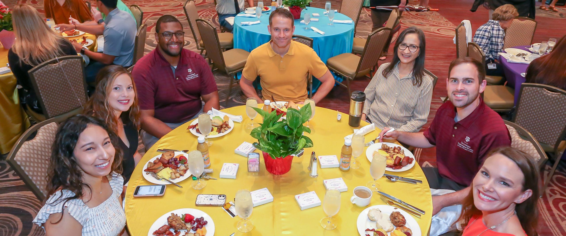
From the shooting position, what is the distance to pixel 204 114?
2.24 metres

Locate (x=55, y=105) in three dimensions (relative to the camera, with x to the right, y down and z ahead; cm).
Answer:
(-208, -11, 317)

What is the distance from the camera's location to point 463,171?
2365 mm

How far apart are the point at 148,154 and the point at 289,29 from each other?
1.67m

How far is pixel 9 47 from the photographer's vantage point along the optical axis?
3787mm

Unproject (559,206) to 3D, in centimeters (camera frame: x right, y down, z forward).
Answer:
(251, 80, 314)

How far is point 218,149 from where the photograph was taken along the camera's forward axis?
2.22m

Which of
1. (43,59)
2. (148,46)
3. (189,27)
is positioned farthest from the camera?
(189,27)

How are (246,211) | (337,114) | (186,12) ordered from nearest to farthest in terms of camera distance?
(246,211) → (337,114) → (186,12)

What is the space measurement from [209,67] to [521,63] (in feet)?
11.5

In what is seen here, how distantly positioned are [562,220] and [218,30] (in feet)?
21.4

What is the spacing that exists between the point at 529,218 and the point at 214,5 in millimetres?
9109

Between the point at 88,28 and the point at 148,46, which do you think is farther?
the point at 148,46

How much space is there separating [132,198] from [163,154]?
334 mm

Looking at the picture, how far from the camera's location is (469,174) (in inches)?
92.2

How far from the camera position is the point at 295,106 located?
8.28 ft

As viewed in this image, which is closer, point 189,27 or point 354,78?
point 354,78

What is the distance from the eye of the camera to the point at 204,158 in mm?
2018

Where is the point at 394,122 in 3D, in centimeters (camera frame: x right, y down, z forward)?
(94, 4, 294)

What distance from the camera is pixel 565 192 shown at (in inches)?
131

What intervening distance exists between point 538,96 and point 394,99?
127 cm

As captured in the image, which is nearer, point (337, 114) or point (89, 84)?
point (337, 114)

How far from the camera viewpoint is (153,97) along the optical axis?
2871 mm
